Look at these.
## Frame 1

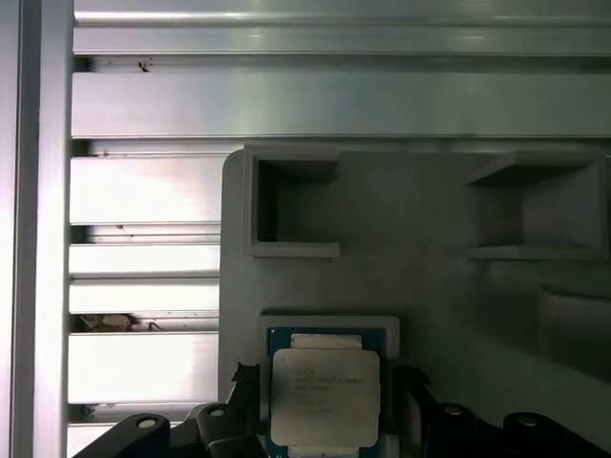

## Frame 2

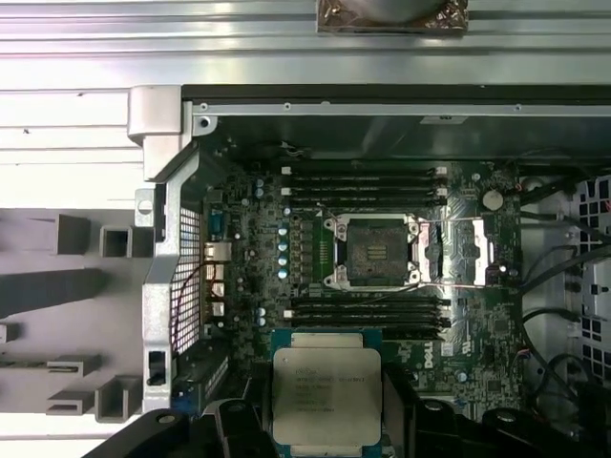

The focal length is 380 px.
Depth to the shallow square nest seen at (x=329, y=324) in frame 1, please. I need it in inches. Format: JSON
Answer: {"estimate_in": 6.0}
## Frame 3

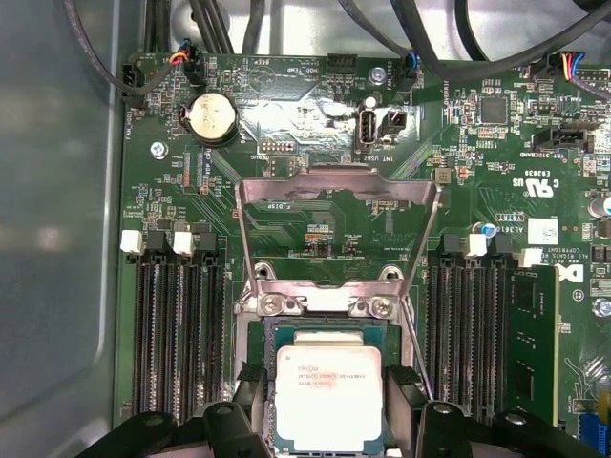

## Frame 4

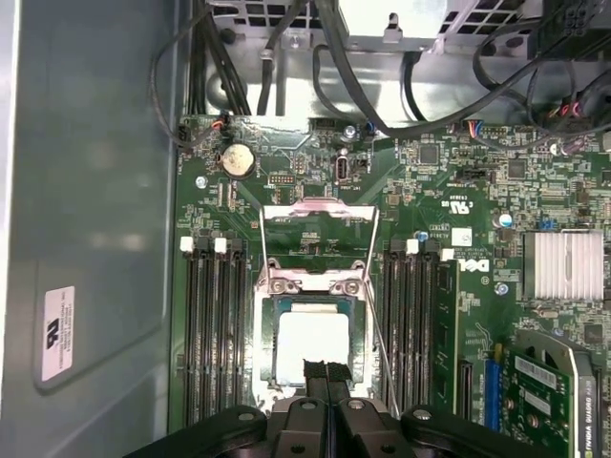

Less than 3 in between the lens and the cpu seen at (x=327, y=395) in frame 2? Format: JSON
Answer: {"estimate": false}
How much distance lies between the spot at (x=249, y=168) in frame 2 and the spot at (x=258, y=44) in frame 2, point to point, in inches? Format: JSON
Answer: {"estimate_in": 5.5}
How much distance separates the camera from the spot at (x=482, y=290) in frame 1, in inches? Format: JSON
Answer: {"estimate_in": 6.5}
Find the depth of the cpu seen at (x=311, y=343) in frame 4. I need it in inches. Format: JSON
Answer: {"estimate_in": 9.2}
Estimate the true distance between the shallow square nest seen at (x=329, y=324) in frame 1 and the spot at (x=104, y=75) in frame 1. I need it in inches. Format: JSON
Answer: {"estimate_in": 6.0}
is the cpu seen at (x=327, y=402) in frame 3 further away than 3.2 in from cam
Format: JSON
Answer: {"estimate": true}
